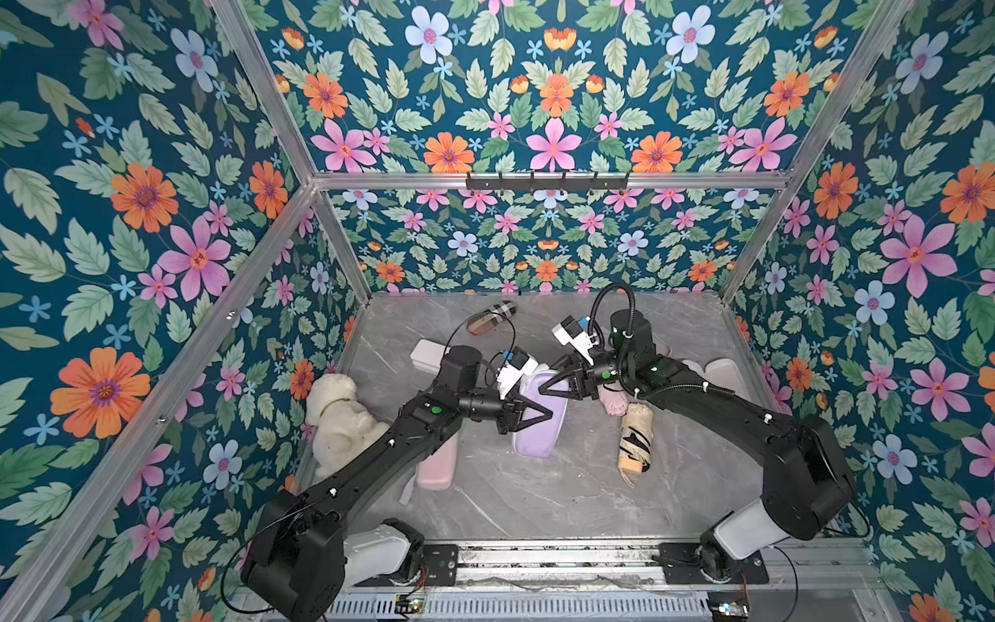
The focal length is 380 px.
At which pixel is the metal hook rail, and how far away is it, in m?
(499, 184), 0.936 m
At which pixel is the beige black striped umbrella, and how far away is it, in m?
(638, 419), 0.912 m
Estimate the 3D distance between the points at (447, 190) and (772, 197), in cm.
85.5
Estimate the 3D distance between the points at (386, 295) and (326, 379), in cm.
41.0
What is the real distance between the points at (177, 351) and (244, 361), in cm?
16.1
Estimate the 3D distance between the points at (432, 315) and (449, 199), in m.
0.358
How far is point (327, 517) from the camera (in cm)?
42.1
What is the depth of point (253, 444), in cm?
78.0
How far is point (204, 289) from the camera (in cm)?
67.2
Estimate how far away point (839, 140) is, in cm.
82.9
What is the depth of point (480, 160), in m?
0.925
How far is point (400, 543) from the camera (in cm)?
62.3
